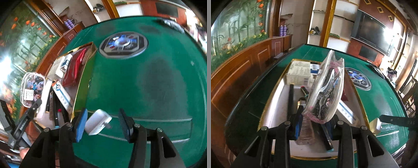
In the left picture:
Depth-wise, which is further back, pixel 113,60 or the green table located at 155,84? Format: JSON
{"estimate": "pixel 113,60"}
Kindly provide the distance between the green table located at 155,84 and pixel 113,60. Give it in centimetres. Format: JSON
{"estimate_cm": 13.8}
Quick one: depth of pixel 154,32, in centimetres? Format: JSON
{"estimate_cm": 22.1}
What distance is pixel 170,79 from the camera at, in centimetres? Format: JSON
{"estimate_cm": 13.8}
